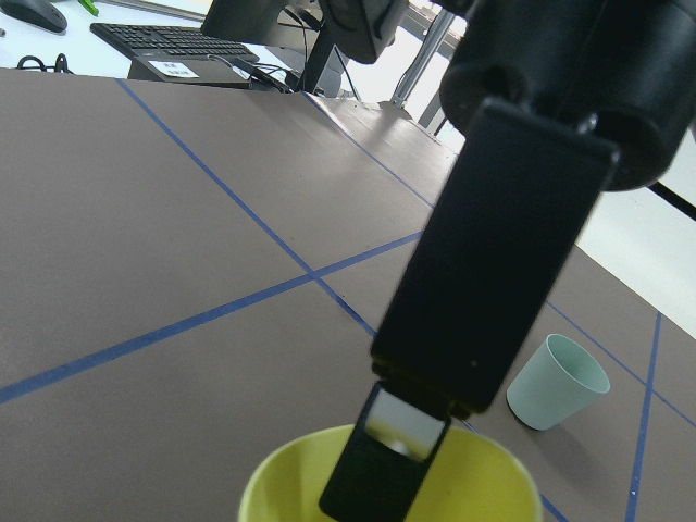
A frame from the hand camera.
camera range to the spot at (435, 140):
1267 mm
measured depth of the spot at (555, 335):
544 mm
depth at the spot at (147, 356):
378 mm
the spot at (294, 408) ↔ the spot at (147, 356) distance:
121 mm
